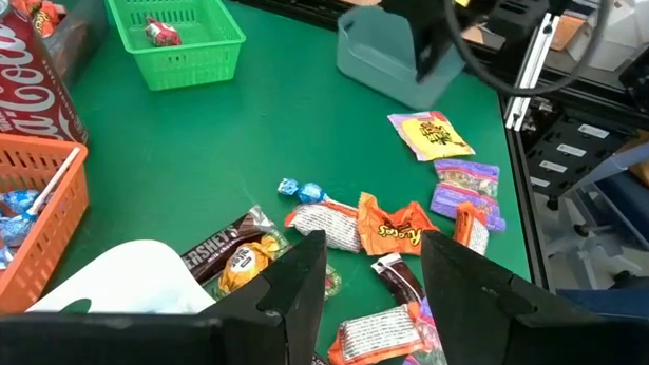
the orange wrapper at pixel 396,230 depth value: 0.287m
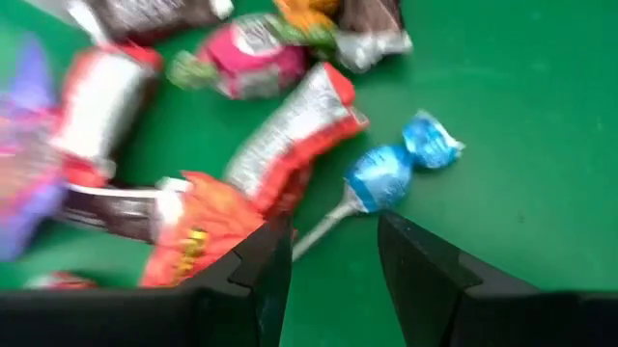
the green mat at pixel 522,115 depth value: 0.117m
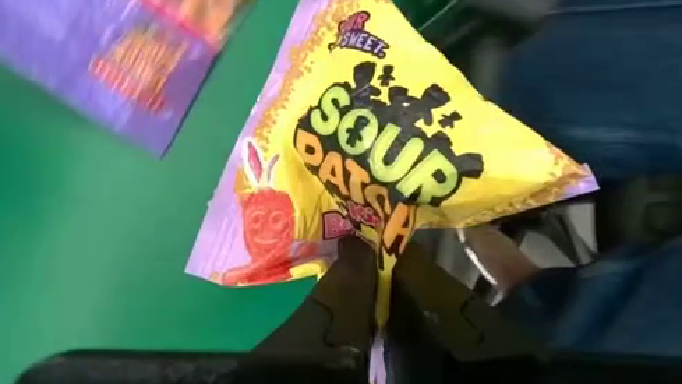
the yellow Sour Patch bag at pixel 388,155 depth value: 0.093m
